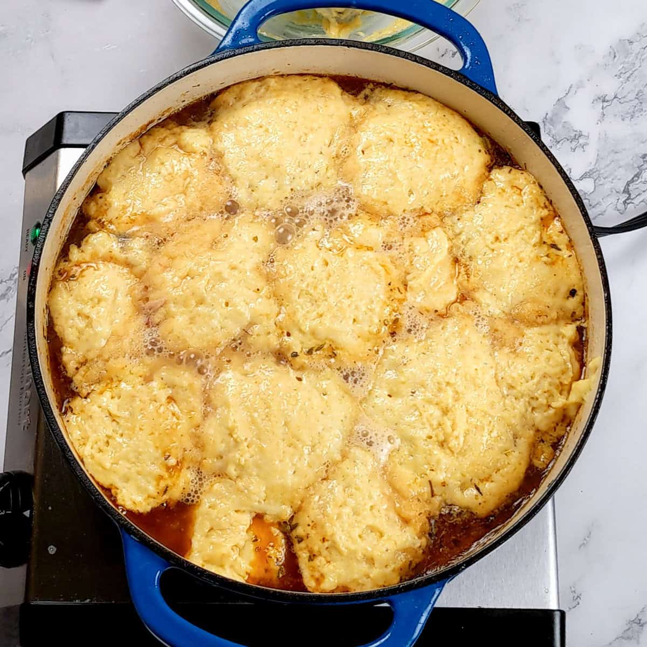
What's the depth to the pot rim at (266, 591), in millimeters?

579 mm

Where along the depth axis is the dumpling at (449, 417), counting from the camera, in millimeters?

614 mm

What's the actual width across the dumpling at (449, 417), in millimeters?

72 mm

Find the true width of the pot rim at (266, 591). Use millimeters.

293 mm

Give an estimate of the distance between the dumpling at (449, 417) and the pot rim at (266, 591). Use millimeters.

132 mm

